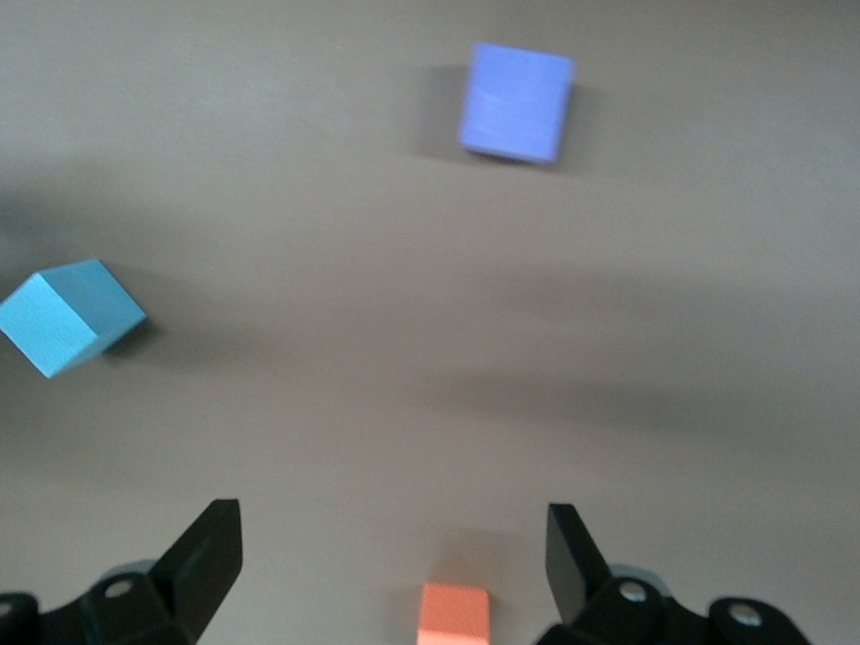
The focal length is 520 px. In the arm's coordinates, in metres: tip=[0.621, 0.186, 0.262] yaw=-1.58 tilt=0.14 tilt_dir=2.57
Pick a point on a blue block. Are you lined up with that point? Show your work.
Blue block: pixel (70, 313)
Going straight down, the gripper lands at: (441, 321)
Error right in the picture: about -0.271 m
Error up in the picture: about 0.019 m
Picture right, in the arm's axes = (cos(yaw), sin(yaw)) = (cos(-1.58), sin(-1.58)) = (-0.009, -1.000)
Picture up, in the arm's axes = (-sin(yaw), cos(yaw)) = (1.000, -0.009)
Move = error right * picture right + error up * picture up = -0.271 * (-0.009, -1.000) + 0.019 * (1.000, -0.009) = (0.021, 0.271) m
New position = tip + move = (0.621, 0.186) + (0.021, 0.271) = (0.642, 0.457) m
Distance to move = sqrt(0.021^2 + 0.271^2) = 0.272 m
Lined up (within 0.02 m)? 0.272 >= 0.02, so no
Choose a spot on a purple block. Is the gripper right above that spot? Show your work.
Purple block: pixel (518, 102)
Going straight down, the gripper lands at: (441, 321)
Error right in the picture: about 0.052 m
Error up in the picture: about 0.155 m
Picture right, in the arm's axes = (cos(yaw), sin(yaw)) = (cos(-1.58), sin(-1.58)) = (-0.009, -1.000)
Picture up, in the arm's axes = (-sin(yaw), cos(yaw)) = (1.000, -0.009)
Move = error right * picture right + error up * picture up = 0.052 * (-0.009, -1.000) + 0.155 * (1.000, -0.009) = (0.155, -0.053) m
New position = tip + move = (0.621, 0.186) + (0.155, -0.053) = (0.776, 0.133) m
Distance to move = sqrt(0.155^2 + (-0.053)^2) = 0.164 m
Lined up (within 0.02 m)? 0.164 >= 0.02, so no
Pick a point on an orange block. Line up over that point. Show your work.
Orange block: pixel (454, 613)
Going straight down, the gripper lands at: (441, 321)
Error right in the picture: about 0.011 m
Error up in the picture: about -0.266 m
Picture right, in the arm's axes = (cos(yaw), sin(yaw)) = (cos(-1.58), sin(-1.58)) = (-0.009, -1.000)
Picture up, in the arm's axes = (-sin(yaw), cos(yaw)) = (1.000, -0.009)
Move = error right * picture right + error up * picture up = 0.011 * (-0.009, -1.000) + (-0.266) * (1.000, -0.009) = (-0.266, -0.009) m
New position = tip + move = (0.621, 0.186) + (-0.266, -0.009) = (0.355, 0.177) m
Distance to move = sqrt((-0.266)^2 + (-0.009)^2) = 0.266 m
Already lined up (within 0.02 m)? 0.266 >= 0.02, so no
